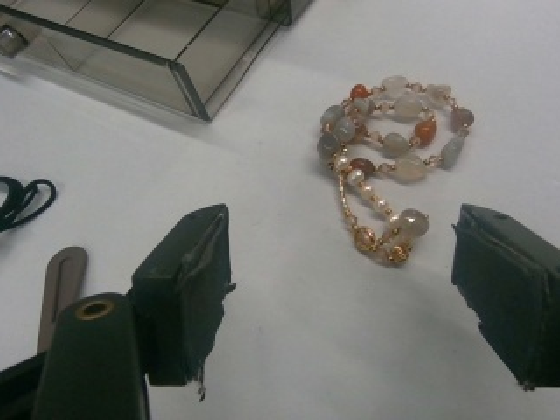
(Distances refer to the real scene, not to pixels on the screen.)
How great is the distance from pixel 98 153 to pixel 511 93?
17.1cm

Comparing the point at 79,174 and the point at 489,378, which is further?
the point at 79,174

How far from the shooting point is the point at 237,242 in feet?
0.44

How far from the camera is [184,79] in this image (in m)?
0.14

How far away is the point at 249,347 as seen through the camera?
0.12 metres

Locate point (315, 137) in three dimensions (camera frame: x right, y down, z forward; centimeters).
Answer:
(1.5, -2.9, 15.0)

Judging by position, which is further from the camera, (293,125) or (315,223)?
(293,125)

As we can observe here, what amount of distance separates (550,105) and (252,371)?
14.9 centimetres

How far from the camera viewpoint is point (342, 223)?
13.1 centimetres

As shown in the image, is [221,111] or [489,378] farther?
[221,111]

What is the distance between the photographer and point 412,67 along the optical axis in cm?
16.2

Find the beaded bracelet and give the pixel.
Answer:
(391, 139)

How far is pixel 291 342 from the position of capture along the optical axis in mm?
115

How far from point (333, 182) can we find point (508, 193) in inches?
2.43

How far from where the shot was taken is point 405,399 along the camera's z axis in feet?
0.34

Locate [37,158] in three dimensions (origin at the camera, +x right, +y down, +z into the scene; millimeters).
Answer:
(-100, -21, 165)

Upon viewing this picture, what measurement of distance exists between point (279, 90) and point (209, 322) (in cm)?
11.6

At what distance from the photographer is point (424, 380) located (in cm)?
10.4
